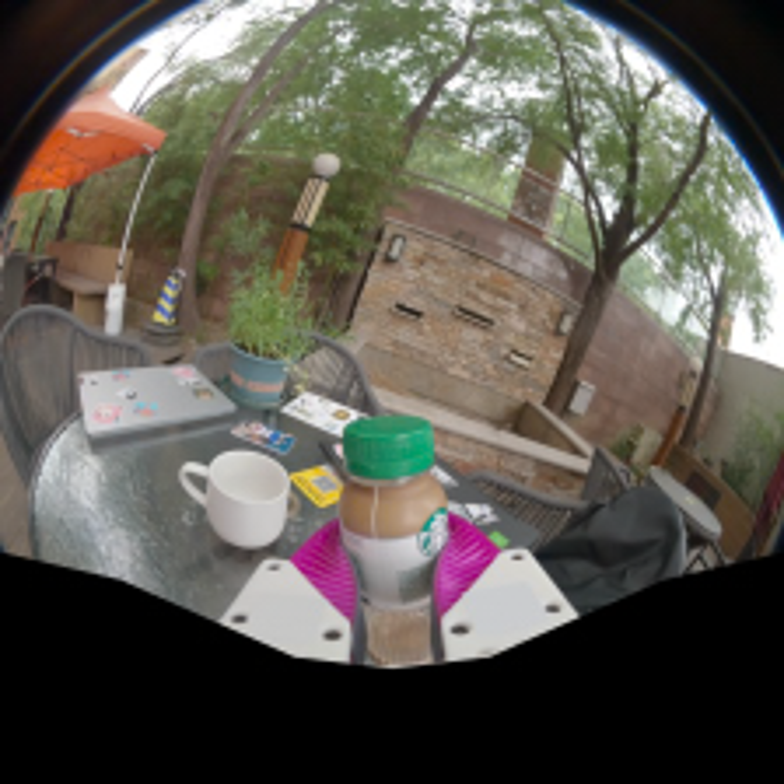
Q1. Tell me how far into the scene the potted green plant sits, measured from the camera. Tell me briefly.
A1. 22 in.

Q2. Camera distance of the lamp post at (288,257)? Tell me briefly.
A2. Roughly 88 in.

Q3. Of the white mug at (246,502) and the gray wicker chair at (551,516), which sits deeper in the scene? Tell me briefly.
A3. Probably the gray wicker chair.

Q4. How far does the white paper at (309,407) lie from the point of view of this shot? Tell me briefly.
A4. It's roughly 27 in from the lens.

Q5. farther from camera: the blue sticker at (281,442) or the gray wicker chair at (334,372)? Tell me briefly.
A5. It would be the gray wicker chair.

